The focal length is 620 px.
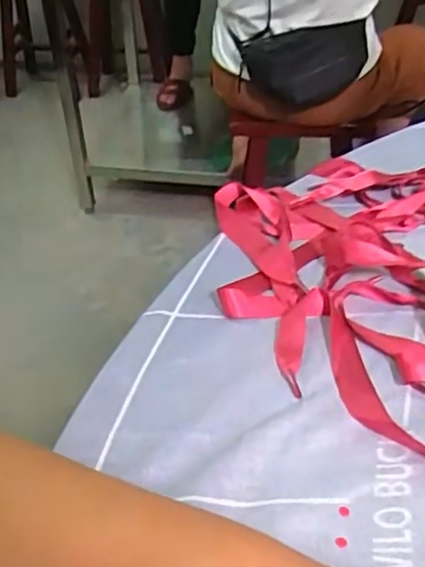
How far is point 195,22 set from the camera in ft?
8.312

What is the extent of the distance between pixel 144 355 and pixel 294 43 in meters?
1.113

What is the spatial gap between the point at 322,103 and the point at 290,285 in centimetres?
107.4

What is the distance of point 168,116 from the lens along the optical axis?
245.5 cm

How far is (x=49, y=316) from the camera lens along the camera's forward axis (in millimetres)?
2140

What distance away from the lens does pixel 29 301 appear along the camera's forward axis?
2.136 metres

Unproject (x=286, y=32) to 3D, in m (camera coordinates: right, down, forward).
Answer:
(0.157, -0.524, 1.364)

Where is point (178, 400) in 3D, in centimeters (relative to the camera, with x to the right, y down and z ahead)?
(-2.0, 7.0, 36.5)

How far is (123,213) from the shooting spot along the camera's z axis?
2223mm

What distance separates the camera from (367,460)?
331 millimetres

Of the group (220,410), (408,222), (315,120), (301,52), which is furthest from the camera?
(315,120)

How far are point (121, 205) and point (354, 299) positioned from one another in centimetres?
187.4

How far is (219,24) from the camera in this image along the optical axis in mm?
1473

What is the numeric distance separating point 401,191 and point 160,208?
1691 millimetres

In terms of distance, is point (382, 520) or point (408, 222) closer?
point (382, 520)

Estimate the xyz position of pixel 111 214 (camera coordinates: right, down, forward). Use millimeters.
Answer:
(-354, -236, 2217)

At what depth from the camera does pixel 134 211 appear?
7.279ft

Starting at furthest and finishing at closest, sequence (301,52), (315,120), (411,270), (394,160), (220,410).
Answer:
(315,120), (301,52), (394,160), (411,270), (220,410)

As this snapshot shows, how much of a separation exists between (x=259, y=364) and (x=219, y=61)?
1220mm

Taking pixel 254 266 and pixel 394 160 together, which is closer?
pixel 254 266

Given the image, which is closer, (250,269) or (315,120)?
(250,269)

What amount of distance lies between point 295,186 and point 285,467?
31.5cm

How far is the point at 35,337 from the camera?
2.156 metres
